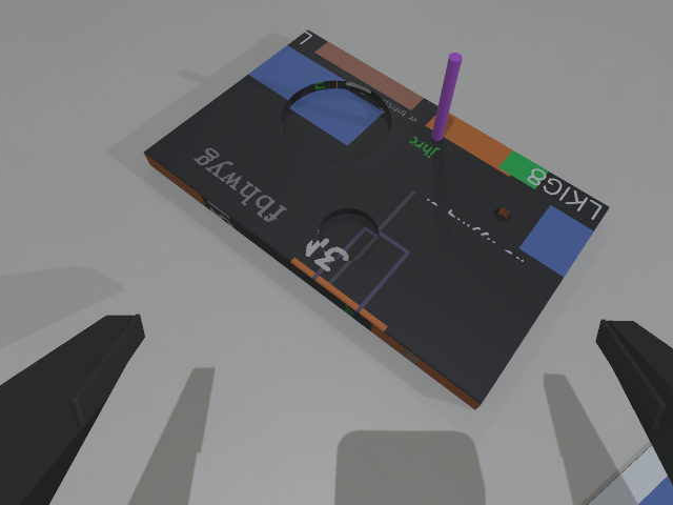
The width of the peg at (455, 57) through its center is 0.2 inches.
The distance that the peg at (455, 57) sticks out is 1.7 inches.
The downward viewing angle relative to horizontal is 61°.
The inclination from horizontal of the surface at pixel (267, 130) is 0°.
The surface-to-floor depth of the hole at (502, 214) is 0.2 inches.
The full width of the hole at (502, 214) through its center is 0.3 inches.
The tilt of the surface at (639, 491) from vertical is 90°.
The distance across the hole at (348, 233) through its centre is 0.9 inches.
